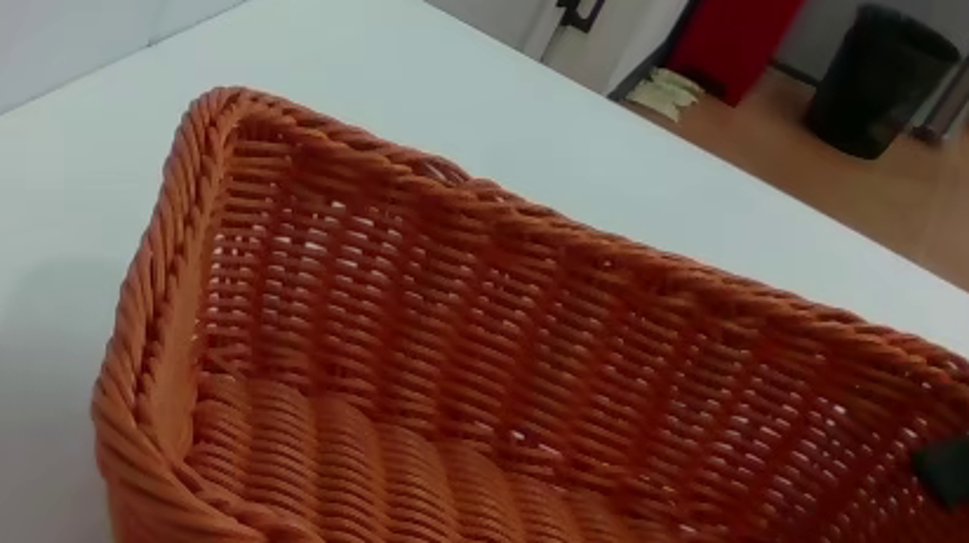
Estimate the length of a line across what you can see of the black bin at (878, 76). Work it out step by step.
Real size ≈ 33.6 cm
Edges: (845, 154), (916, 21)
Apparent size = √((916 − 845)² + (154 − 21)²) = 151 px
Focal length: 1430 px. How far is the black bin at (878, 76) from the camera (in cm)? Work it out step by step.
Distance from the camera = focal length × real size ÷ apparent size = 1430 × 33.6 ÷ 151 = 318.2 cm
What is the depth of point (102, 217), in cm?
55.3
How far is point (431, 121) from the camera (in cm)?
72.3
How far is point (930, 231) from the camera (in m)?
3.118
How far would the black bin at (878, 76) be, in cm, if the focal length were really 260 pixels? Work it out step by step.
Distance from the camera = focal length × real size ÷ apparent size = 260 × 33.6 ÷ 151 = 57.9 cm
